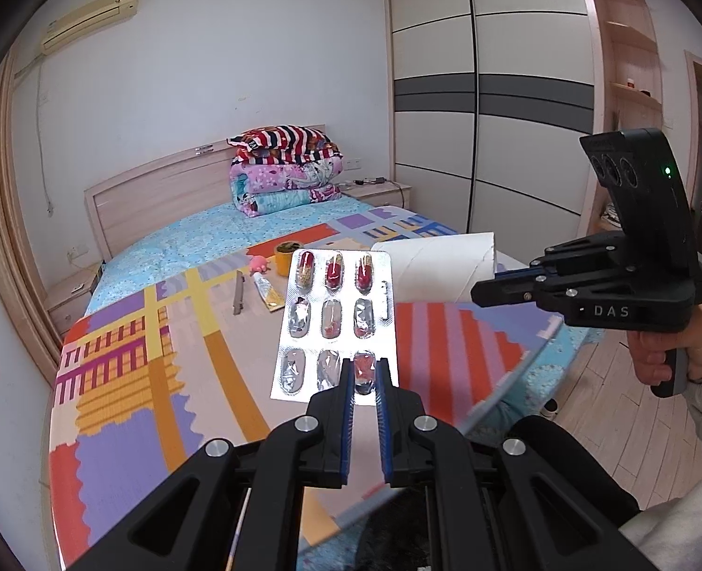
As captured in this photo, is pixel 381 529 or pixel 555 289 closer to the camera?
pixel 555 289

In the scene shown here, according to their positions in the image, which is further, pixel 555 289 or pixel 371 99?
pixel 371 99

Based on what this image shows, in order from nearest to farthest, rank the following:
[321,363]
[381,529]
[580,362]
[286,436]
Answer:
[286,436] → [321,363] → [381,529] → [580,362]

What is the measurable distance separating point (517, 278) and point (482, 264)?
2.8cm

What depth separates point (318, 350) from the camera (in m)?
0.14

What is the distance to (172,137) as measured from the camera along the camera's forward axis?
143.1 cm

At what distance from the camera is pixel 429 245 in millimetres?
207

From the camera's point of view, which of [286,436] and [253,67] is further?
[253,67]

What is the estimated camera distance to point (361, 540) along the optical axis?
22.4 centimetres

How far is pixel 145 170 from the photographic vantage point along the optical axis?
140.4 cm

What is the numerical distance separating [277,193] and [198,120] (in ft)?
2.66

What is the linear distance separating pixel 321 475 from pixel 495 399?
0.24 meters

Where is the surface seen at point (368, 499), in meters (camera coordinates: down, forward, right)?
(0.163, 0.175, 0.011)

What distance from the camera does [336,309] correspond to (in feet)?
0.49

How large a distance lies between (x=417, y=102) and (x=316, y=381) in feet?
7.94

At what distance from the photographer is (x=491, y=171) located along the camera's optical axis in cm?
167.9

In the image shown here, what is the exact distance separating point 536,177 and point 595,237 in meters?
1.70

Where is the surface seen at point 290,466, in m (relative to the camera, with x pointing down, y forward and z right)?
(0.045, 0.060, -0.016)

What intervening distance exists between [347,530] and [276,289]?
1.088 ft

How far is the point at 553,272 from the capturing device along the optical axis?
6.07 inches

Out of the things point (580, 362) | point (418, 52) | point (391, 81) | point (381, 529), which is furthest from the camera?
point (391, 81)

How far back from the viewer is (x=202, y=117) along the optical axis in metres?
1.49

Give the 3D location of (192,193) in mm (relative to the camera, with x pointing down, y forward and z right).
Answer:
(-627, 1670, -1080)
